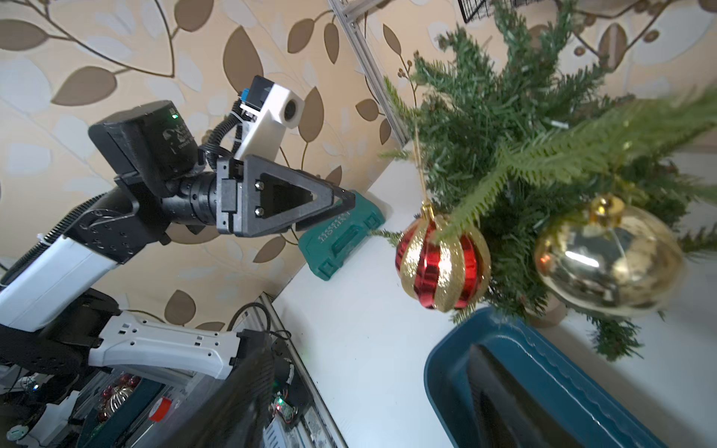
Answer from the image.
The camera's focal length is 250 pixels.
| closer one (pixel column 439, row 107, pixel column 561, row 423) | pixel column 439, row 107 |
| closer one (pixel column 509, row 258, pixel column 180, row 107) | pixel column 509, row 258 |
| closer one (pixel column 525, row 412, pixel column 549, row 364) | pixel column 525, row 412 |
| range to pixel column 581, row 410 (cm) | 30.8 |
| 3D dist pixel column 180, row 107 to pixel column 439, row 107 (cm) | 65.6 |
